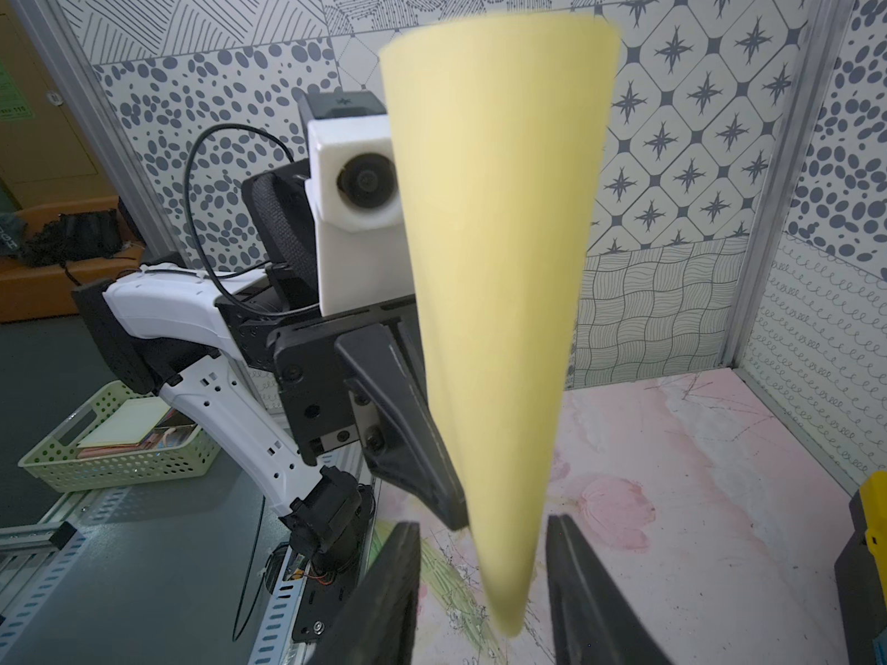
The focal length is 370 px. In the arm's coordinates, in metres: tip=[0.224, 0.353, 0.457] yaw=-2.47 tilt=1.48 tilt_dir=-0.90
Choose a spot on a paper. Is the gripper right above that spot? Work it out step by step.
Paper: at (497, 86)
Going straight down, the gripper lands at: (482, 537)
Error right in the image ≈ 0.007 m
Error up in the image ≈ -0.004 m
Image right, in the arm's axes = (cos(yaw), sin(yaw)) = (cos(-2.47), sin(-2.47)) = (-0.783, -0.622)
Image up, in the arm's axes = (-sin(yaw), cos(yaw)) = (0.622, -0.783)
Move = error right × image right + error up × image up = 0.007 × (-0.783, -0.622) + (-0.004) × (0.622, -0.783) = (-0.008, -0.001) m
Target = tip + move = (0.224, 0.353) + (-0.008, -0.001) = (0.216, 0.352) m
Length of the move = √((-0.008)² + (-0.001)²) = 0.008 m
Lined up (within 0.02 m)? 0.008 < 0.02, so yes
